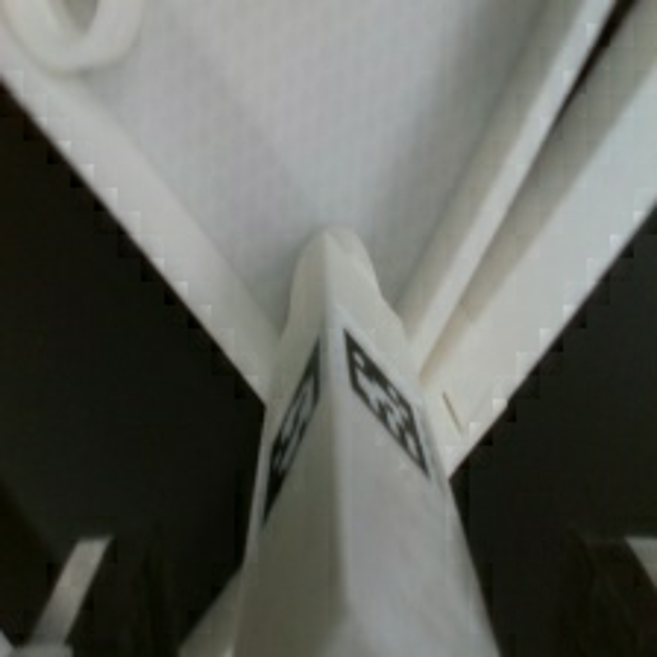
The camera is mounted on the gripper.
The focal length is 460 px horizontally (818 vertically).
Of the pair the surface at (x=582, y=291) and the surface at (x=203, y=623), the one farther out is the surface at (x=203, y=623).
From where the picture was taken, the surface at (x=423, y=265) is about 169mm away.
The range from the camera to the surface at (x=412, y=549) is 68mm.
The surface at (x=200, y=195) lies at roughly 170mm from the camera.
